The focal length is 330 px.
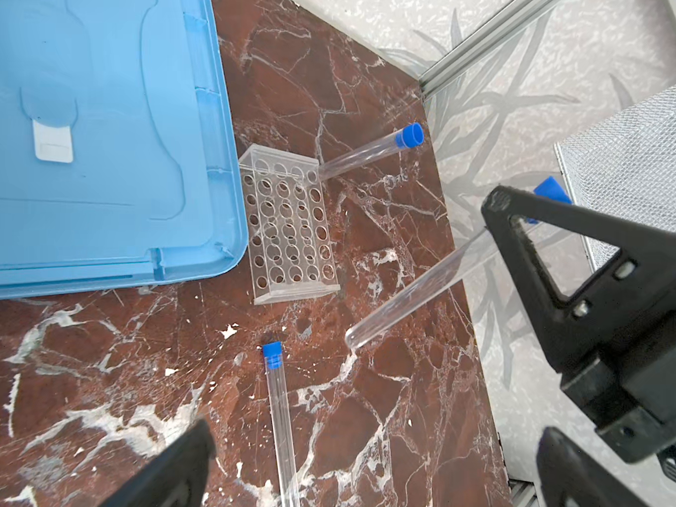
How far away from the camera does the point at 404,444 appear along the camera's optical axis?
383mm

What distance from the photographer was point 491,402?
1.929 ft

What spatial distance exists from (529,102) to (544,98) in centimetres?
2.3

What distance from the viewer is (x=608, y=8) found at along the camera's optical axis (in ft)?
1.518

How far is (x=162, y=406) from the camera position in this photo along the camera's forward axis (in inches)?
9.93

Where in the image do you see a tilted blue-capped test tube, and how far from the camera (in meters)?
(412,291), 0.206 meters

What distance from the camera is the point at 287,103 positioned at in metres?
0.404

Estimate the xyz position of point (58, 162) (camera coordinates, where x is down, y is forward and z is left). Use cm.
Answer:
(-5.8, 24.8, 18.7)

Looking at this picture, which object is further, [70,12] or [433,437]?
[433,437]

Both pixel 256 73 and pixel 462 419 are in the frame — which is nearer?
pixel 256 73

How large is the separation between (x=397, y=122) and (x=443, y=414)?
42.4 cm

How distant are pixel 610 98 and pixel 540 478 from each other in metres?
0.583

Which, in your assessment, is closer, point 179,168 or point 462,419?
point 179,168

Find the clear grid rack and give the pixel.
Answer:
(290, 228)

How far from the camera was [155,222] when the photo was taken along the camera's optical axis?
0.276 metres

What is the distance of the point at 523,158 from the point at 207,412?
581mm

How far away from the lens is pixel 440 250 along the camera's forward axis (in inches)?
21.03

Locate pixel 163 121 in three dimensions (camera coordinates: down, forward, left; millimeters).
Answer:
(-104, 300, 145)

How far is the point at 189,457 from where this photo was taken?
3.54 inches
